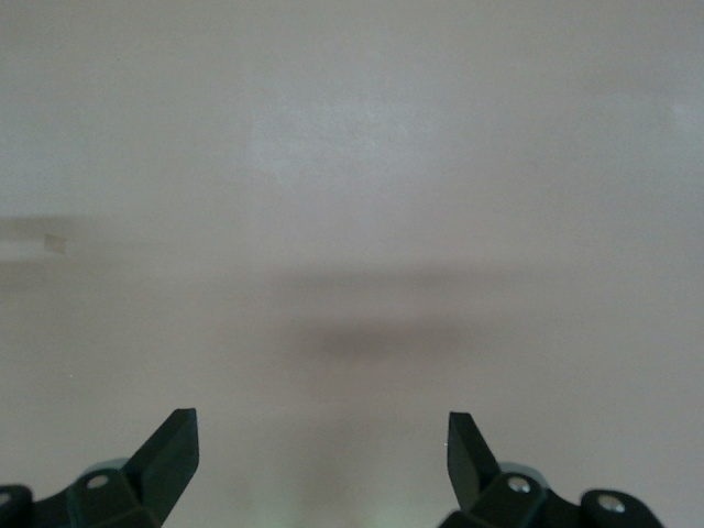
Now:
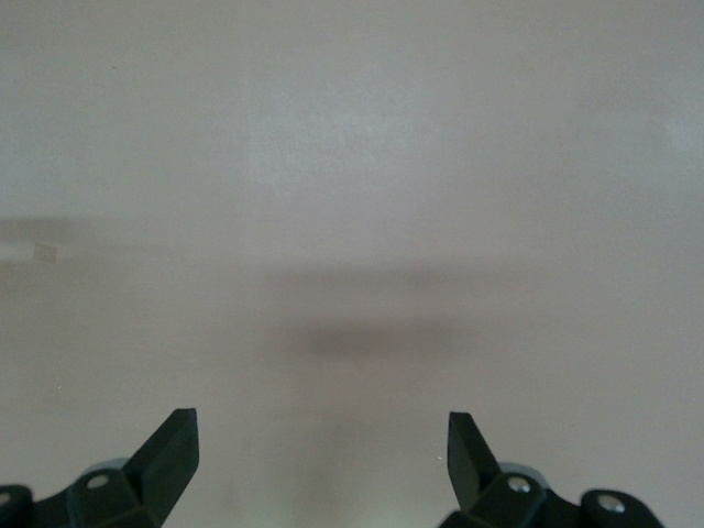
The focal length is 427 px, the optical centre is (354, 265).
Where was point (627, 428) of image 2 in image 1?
[636, 413]
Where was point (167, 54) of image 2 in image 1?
[170, 46]
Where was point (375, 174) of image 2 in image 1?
[377, 160]
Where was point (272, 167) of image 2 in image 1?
[274, 156]
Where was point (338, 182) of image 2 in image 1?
[340, 169]
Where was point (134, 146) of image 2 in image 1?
[139, 138]
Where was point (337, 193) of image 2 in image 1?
[339, 180]
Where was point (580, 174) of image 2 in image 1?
[583, 156]
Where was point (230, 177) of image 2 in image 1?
[233, 167]
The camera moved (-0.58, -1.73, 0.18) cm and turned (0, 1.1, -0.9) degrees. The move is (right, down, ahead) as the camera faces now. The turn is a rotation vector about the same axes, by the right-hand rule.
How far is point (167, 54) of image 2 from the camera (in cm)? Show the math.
Same point in image 1: (170, 46)
Lens distortion: small
Without the rotation = (170, 46) rotated by (0, -1.1, 0.9) degrees = (164, 41)
Shift in y = 41 - 54 = -13 px
Pixels from centre = 41 - 265 = -224 px
Depth = (focal length * move down - pixels from centre * move ahead) / shift = (427 * (-1.73) - (-224) * 0.18) / (-13) = (-738.71 - (-40.32)) / (-13) = -698.39 / (-13) = 53.7 cm
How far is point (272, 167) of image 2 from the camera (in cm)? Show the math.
Same point in image 1: (274, 156)
Lens distortion: small
Without the rotation = (274, 156) rotated by (0, -1.1, 0.9) degrees = (267, 154)
Shift in y = 154 - 167 = -13 px
Pixels from centre = 154 - 265 = -111 px
Depth = (focal length * move down - pixels from centre * move ahead) / shift = (427 * (-1.73) - (-111) * 0.18) / (-13) = (-738.71 - (-19.98)) / (-13) = -718.73 / (-13) = 55.3 cm
